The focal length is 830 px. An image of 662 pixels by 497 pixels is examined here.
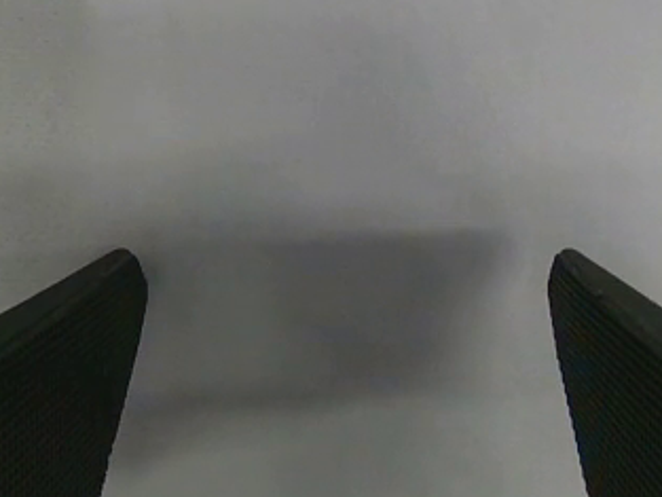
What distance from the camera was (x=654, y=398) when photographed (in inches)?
3.76

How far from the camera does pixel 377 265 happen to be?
0.164 meters

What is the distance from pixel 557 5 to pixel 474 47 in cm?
1.9

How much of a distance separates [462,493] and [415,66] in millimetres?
90

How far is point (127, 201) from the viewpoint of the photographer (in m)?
0.155

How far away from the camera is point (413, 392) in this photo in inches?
6.74

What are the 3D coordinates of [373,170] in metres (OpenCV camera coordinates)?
(0.008, -0.015, 0.159)

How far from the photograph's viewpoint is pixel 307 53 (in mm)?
152

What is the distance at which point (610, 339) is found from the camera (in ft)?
0.370

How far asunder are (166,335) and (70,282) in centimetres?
3.5

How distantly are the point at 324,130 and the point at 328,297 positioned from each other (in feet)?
0.108

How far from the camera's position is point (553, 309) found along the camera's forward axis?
0.496 feet

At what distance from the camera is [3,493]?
10.1 cm

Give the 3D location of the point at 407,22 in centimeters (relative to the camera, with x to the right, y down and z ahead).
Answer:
(1.4, -4.3, 15.3)

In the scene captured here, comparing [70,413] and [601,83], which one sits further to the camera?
[601,83]

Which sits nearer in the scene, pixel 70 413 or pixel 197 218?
pixel 70 413

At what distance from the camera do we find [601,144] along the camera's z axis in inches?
6.45

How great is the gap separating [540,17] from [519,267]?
0.050m

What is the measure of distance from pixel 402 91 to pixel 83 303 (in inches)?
2.76

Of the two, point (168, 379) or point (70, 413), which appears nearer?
point (70, 413)

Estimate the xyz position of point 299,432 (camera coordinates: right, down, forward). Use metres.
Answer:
(-0.006, 0.036, 0.170)
